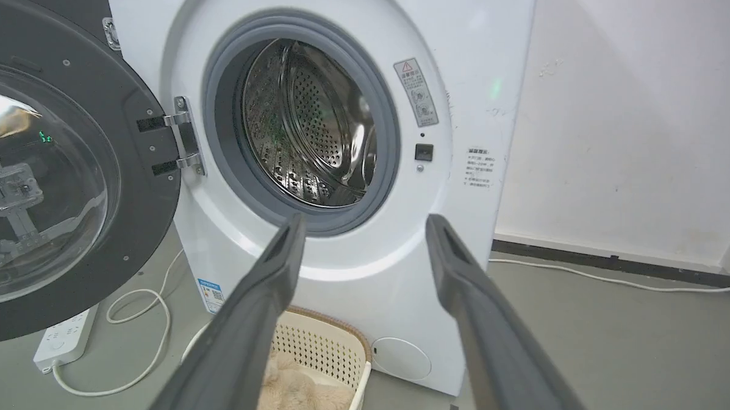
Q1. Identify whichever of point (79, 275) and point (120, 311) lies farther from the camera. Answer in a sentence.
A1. Comparing point (79, 275) with point (120, 311), the object at greater depth is point (120, 311).

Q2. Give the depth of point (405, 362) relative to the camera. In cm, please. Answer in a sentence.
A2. The range from the camera to point (405, 362) is 55.4 cm.

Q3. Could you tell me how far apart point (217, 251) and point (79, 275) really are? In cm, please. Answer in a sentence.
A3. The distance of point (217, 251) from point (79, 275) is about 21.9 cm.

